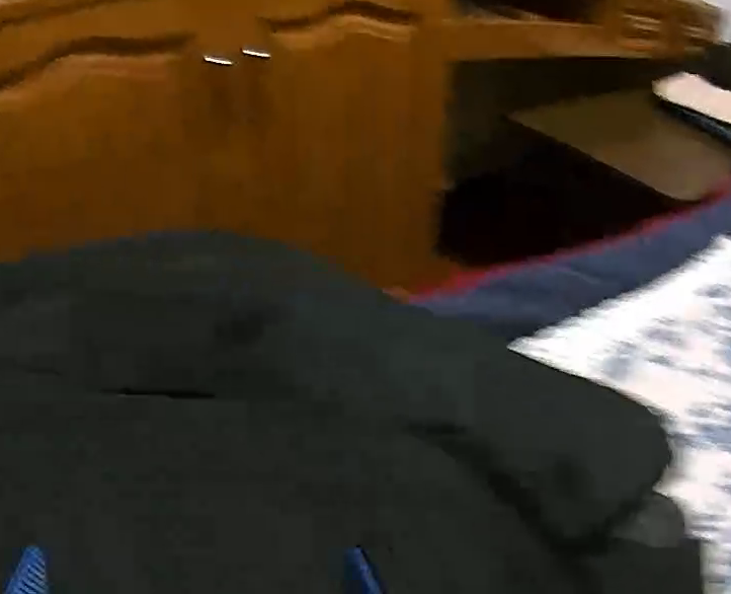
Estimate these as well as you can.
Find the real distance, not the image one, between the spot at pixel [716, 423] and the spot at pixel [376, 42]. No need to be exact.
Roughly 76 centimetres in a straight line.

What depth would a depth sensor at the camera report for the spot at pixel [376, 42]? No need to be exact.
That's 91 centimetres.

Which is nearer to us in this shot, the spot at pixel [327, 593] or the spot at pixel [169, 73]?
The nearer one is the spot at pixel [327, 593].

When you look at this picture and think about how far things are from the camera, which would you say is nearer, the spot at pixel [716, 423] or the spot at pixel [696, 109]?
Should be the spot at pixel [716, 423].

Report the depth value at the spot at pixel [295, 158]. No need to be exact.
About 92 centimetres.

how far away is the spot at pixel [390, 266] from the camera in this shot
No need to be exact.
118 centimetres or so.

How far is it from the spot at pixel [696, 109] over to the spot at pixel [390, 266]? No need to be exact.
About 86 centimetres.

